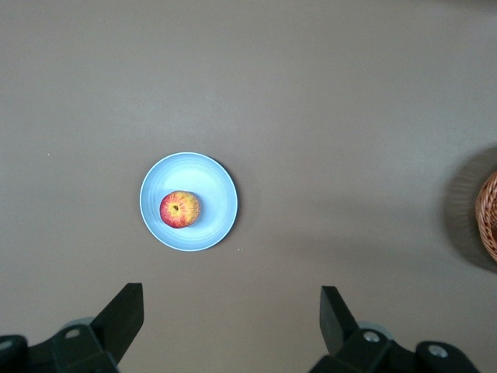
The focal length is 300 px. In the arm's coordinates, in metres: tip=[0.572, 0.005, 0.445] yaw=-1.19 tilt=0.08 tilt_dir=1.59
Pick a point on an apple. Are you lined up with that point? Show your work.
Apple: at (180, 206)
Spot straight below the gripper: (263, 207)
Offset right in the picture ≈ -0.152 m
Offset up in the picture ≈ 0.011 m
Picture right, in the arm's axes = (cos(yaw), sin(yaw)) = (cos(-1.19), sin(-1.19)) = (0.372, -0.928)
Picture up, in the arm's axes = (-sin(yaw), cos(yaw)) = (0.928, 0.372)
Move = offset right · picture right + offset up · picture up = -0.152 · (0.372, -0.928) + 0.011 · (0.928, 0.372) = (-0.046, 0.145) m
Goal = tip + move = (0.572, 0.005) + (-0.046, 0.145) = (0.526, 0.150) m
Length of the move = √((-0.046)² + 0.145²) = 0.152 m
Lined up (within 0.02 m)? 0.152 ≥ 0.02, so no
